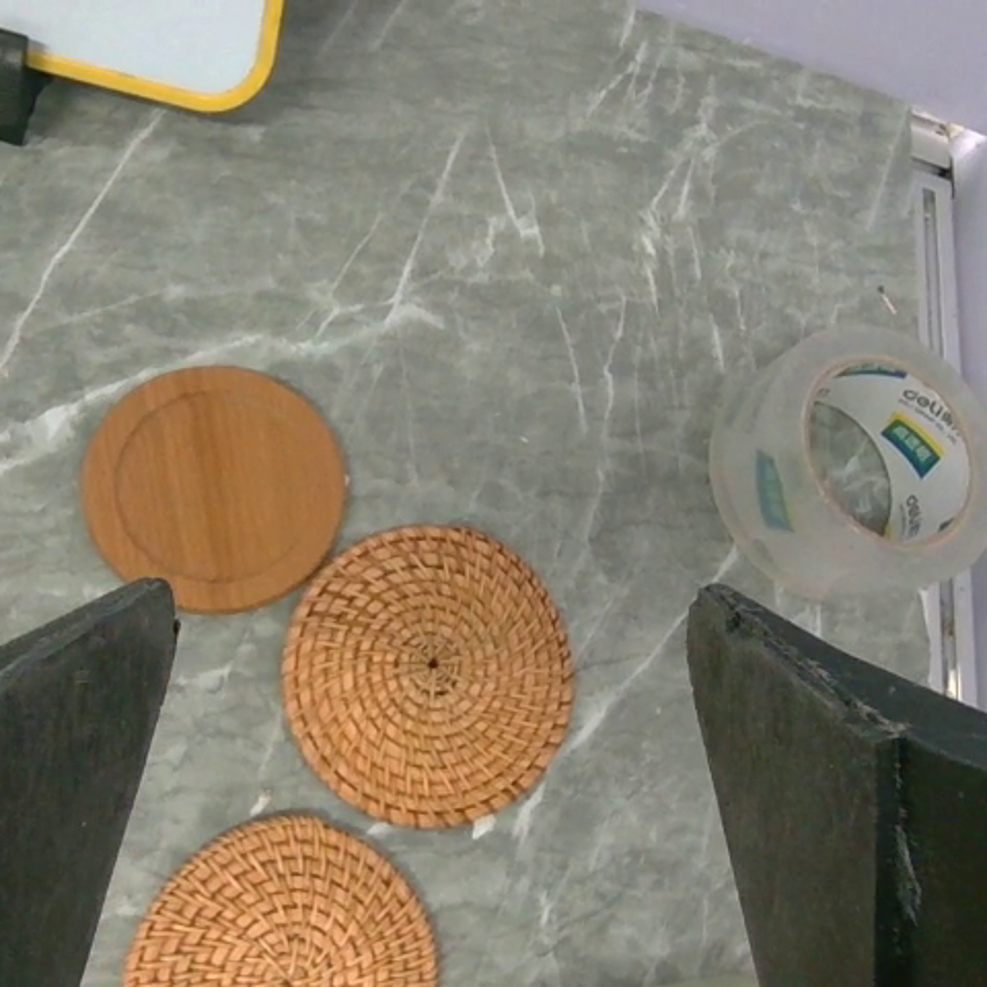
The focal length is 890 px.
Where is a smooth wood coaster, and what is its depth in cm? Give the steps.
Position in the image: (214, 488)
Edges: (99, 425), (330, 548)
Size in the image = sqrt((330 - 99)^2 + (548 - 425)^2) = 262 px
True size: about 9.0 cm
Distance = focal length * true size / size in the image = 890 * 9.0 / 262 = 30.6 cm
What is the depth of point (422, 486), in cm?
34.3
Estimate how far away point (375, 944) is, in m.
0.29
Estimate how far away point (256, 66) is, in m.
0.33
